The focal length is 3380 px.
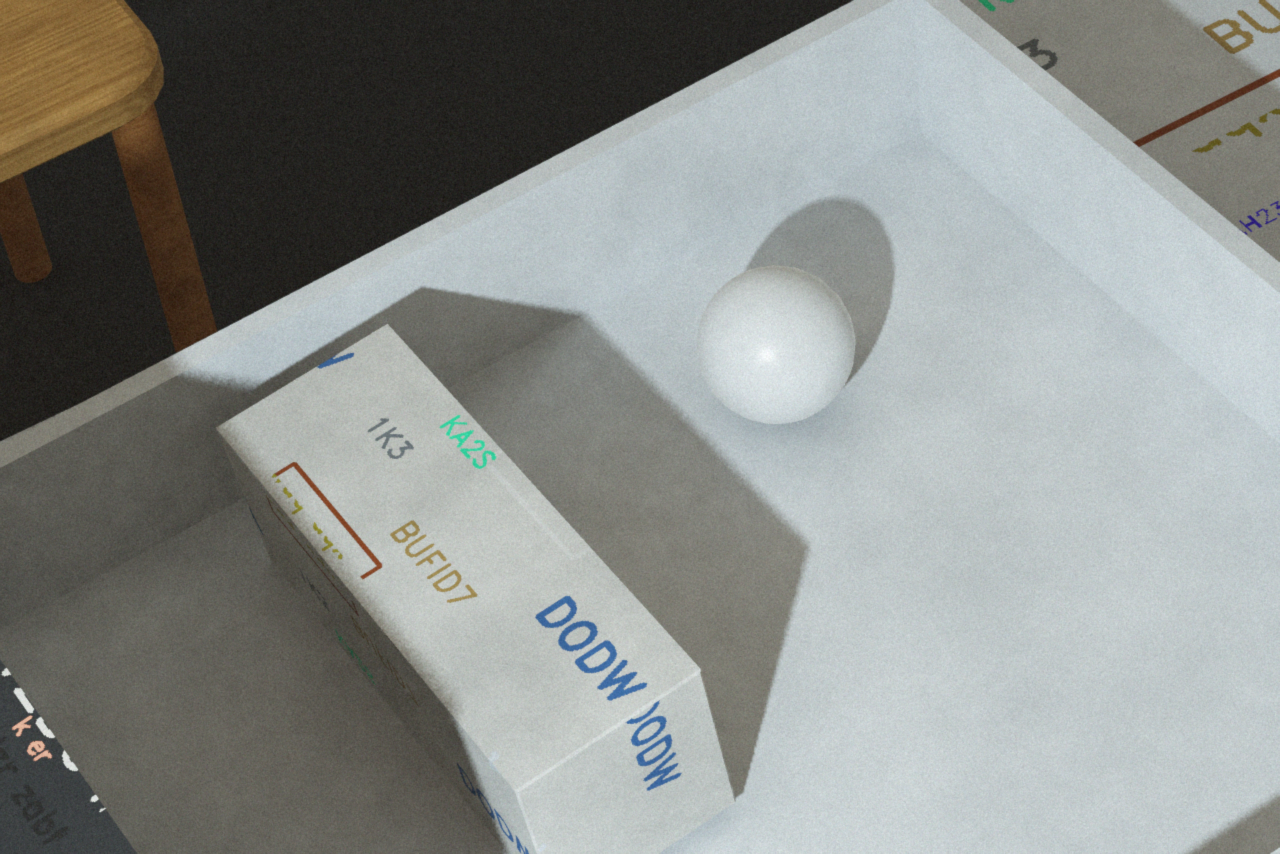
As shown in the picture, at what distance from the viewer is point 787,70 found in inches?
49.34

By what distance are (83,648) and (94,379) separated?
4.051ft

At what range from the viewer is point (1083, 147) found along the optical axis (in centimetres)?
121.0

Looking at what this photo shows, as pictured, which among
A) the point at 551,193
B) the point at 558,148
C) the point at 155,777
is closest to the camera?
the point at 155,777

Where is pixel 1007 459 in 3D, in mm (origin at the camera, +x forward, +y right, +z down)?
(1198, 130, 12)

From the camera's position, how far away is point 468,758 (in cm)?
106.9

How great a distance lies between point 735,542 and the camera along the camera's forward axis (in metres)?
1.185

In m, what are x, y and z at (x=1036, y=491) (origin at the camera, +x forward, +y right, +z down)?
(1.187, 0.139, 0.023)

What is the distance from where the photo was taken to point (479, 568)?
1.087 m

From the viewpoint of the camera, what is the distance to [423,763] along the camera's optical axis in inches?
44.58

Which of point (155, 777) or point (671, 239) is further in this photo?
point (671, 239)

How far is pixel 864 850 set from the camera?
1.090 meters

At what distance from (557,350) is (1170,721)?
28.1 cm

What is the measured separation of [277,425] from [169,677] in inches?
3.94

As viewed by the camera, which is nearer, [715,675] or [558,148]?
[715,675]

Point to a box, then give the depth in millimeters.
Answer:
(478, 610), 1076 millimeters

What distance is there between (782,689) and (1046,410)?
155 mm

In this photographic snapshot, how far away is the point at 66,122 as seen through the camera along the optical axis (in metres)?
1.891
